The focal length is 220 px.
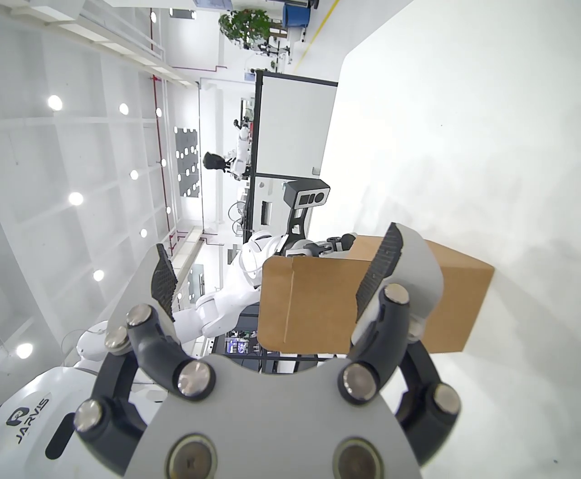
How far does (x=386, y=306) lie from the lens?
70 mm

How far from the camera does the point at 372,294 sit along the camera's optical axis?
8.2 centimetres

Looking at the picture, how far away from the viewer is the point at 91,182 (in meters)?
4.357

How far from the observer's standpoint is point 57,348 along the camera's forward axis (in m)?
3.810

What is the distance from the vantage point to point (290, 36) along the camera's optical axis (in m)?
3.697

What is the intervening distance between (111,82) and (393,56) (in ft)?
21.409

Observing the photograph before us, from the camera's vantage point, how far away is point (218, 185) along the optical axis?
6.579m

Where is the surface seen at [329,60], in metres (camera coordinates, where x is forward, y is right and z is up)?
(2.599, 0.614, 2.181)

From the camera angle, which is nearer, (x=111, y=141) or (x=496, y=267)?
(x=496, y=267)

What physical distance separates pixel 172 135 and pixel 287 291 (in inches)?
296.59

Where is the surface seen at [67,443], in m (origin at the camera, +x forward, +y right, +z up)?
(0.289, -0.326, -0.321)

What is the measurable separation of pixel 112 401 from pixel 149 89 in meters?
7.715

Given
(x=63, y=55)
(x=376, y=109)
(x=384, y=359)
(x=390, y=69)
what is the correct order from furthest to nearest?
(x=63, y=55)
(x=376, y=109)
(x=390, y=69)
(x=384, y=359)

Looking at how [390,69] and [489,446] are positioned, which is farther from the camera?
[390,69]

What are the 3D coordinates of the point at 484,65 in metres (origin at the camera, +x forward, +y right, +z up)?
(0.168, 0.181, 0.150)

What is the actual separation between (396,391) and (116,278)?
21.075ft

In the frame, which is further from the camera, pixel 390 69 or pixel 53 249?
pixel 53 249

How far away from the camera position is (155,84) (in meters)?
5.764

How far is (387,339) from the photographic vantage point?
0.209 feet

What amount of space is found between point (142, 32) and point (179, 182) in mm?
3780

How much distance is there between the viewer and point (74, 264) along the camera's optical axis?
410.9 centimetres

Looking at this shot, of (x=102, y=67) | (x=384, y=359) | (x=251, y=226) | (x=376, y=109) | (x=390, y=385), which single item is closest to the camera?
(x=384, y=359)

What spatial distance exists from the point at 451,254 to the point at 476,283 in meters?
0.031
